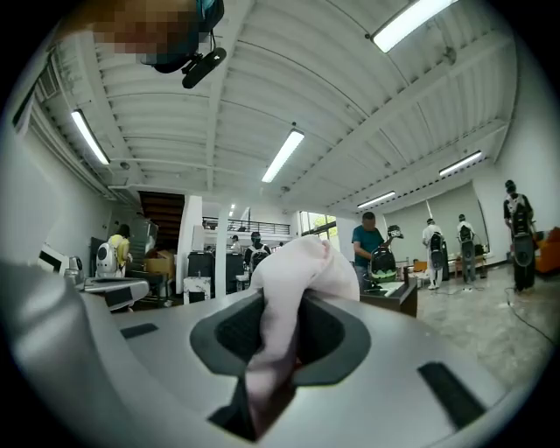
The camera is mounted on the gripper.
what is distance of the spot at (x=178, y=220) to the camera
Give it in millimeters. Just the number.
3203
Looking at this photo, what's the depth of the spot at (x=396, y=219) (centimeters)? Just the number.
401.3
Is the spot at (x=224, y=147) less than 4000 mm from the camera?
Yes
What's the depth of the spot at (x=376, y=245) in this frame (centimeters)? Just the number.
164.2
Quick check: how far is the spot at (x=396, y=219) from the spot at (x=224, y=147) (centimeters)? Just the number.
569.7
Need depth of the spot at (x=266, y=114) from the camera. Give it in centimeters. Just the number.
141.8
